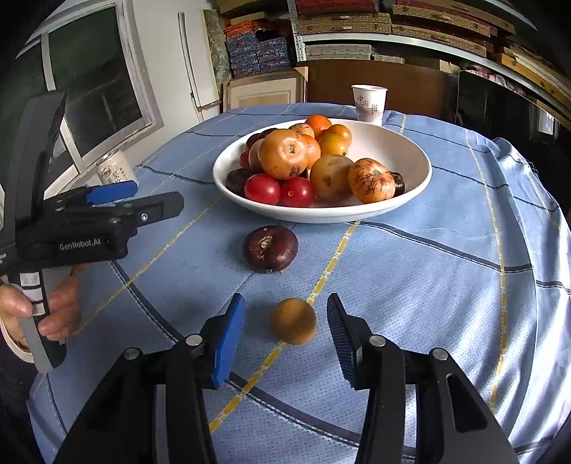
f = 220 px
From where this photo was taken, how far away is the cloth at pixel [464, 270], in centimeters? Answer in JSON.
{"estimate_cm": 14.1}
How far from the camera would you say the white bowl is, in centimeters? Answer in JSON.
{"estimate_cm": 24.8}
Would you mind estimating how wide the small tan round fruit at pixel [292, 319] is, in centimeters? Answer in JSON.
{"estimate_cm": 2.7}
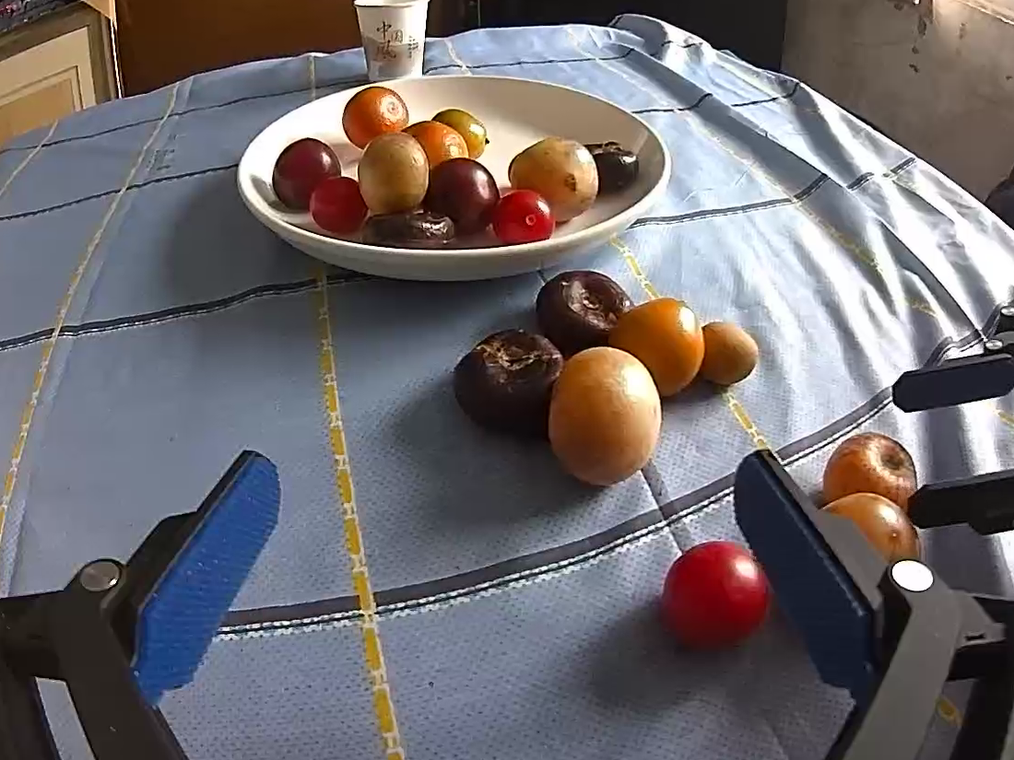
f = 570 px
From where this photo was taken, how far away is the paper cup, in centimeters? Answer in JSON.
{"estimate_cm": 46.8}
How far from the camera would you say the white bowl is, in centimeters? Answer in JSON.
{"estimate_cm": 41.6}
